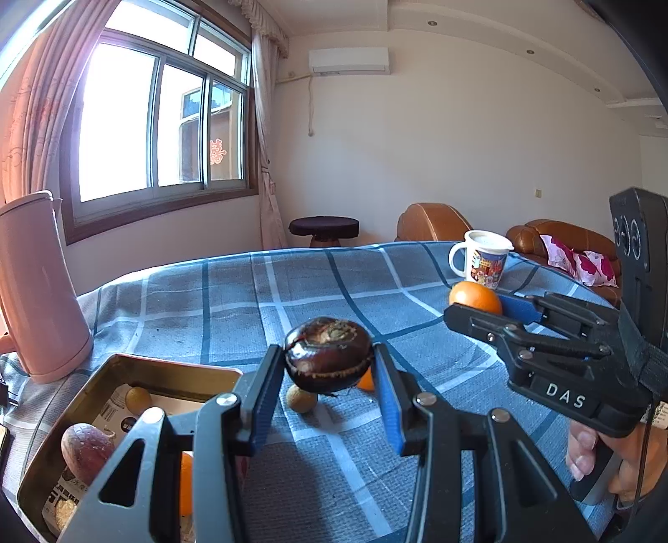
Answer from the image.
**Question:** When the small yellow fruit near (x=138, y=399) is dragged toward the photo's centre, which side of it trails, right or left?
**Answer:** left

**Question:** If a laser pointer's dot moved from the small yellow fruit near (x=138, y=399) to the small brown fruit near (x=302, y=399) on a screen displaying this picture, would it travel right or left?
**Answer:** right

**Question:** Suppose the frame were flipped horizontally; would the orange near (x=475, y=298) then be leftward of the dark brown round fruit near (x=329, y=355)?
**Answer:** yes

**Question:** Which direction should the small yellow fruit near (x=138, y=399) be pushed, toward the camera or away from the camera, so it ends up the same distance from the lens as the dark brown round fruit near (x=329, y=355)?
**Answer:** toward the camera

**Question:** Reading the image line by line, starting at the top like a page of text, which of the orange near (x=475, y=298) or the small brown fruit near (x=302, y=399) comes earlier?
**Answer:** the orange

